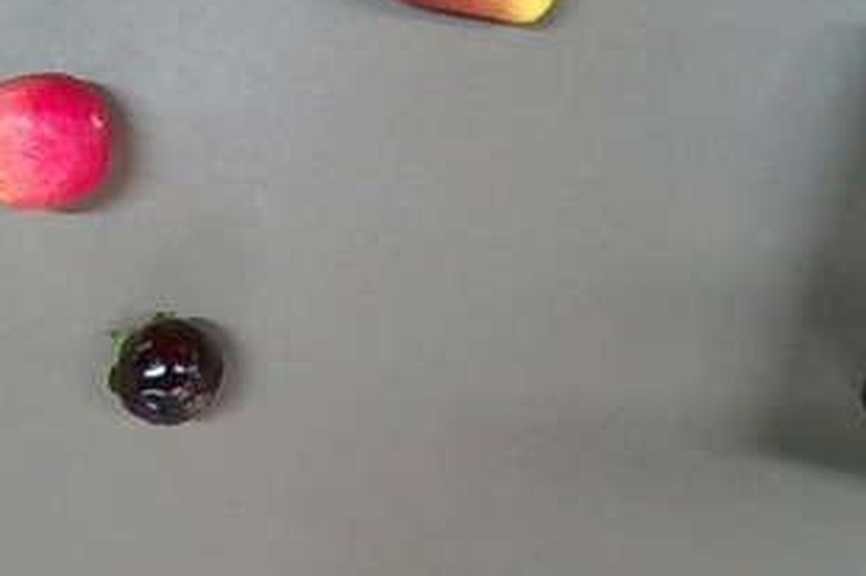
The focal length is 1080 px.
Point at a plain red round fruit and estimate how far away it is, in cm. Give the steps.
Location: (34, 146)
Edges: (33, 76), (33, 207)
Size in pixels = 207 - 76 = 131 px
Real size ≈ 6.9 cm
Depth = focal length * real size / size in pixels = 1080 * 6.9 / 131 = 56.9 cm
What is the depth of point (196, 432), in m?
0.648
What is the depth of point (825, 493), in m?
0.628
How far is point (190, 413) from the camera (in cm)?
60.7
